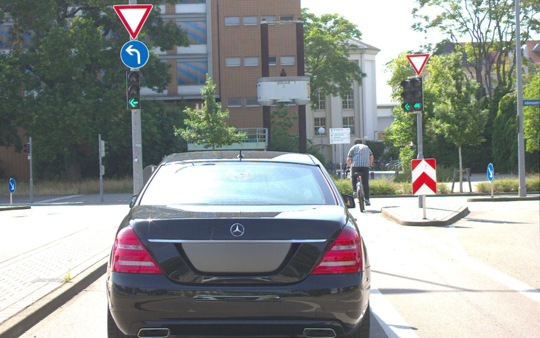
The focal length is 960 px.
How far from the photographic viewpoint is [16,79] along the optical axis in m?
56.2

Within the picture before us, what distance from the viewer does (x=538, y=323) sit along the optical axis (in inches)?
343

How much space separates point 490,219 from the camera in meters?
21.5

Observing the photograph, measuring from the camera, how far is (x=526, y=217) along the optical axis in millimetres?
21800

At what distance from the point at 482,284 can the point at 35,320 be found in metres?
5.43

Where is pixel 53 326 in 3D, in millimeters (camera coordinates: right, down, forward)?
(-1879, 1395, 8418)

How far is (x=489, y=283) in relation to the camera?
449 inches

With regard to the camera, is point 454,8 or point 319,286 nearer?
point 319,286

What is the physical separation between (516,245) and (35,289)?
888 centimetres

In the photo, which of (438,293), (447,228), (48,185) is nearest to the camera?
(438,293)

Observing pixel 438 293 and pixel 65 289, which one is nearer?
pixel 65 289

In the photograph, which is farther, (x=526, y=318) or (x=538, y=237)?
(x=538, y=237)

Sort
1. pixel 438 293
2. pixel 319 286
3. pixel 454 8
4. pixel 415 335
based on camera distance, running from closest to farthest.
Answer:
pixel 319 286, pixel 415 335, pixel 438 293, pixel 454 8

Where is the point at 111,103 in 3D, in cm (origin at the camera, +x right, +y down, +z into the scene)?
(-962, -381, 5924)

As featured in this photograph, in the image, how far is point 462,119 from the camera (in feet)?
148

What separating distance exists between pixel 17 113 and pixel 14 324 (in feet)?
170

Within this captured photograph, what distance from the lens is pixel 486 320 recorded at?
29.0 feet

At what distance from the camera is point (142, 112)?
61.0 m

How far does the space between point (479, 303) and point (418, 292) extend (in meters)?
0.88

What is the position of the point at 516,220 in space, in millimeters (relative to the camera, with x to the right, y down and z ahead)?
(5475, 1190, 21229)

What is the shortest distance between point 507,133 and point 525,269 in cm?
5770

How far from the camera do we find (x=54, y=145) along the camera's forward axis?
58.5 meters

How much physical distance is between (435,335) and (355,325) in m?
2.54
